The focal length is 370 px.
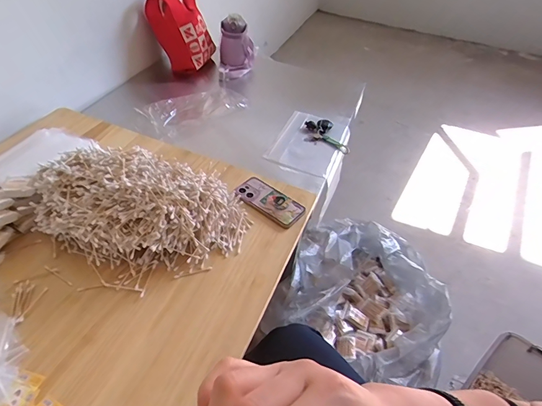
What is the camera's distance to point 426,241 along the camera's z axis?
59.09 inches

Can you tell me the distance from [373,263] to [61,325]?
986mm

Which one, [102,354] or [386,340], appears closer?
[102,354]

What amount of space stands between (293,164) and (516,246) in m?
1.11

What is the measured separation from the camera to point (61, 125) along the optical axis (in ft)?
3.28

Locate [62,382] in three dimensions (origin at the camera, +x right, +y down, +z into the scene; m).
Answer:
(-0.310, 0.268, 0.548)

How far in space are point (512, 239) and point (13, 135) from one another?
182.0cm

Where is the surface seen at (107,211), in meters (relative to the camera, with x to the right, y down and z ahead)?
(-0.289, 0.015, 0.654)

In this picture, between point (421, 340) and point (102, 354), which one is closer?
point (102, 354)

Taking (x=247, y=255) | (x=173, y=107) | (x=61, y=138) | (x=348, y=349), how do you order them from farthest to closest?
(x=173, y=107), (x=348, y=349), (x=61, y=138), (x=247, y=255)

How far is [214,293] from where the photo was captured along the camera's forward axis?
2.218 feet

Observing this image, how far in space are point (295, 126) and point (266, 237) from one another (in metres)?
0.56

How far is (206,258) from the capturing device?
722 mm

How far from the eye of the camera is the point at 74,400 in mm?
531

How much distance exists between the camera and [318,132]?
1.20 meters

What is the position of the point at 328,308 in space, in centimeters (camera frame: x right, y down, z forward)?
(17.3, 31.6, 110.1)

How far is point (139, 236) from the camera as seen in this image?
659mm

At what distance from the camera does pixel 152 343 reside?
1.960 feet

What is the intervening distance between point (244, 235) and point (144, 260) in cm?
20.1

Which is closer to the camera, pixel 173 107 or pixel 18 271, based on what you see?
pixel 18 271

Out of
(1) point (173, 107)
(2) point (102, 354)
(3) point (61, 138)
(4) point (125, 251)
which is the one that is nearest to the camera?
(2) point (102, 354)

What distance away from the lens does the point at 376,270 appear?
1.29 metres

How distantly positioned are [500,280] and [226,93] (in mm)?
1231
